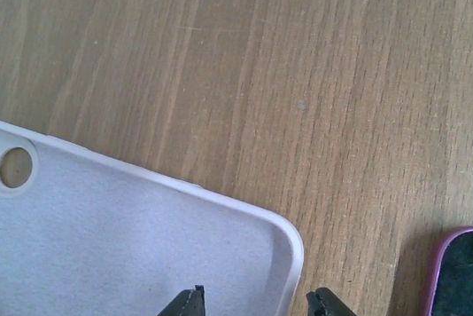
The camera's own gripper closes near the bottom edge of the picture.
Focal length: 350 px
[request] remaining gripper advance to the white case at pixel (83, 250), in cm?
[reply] 3.4 centimetres
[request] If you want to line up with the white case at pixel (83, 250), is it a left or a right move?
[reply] left
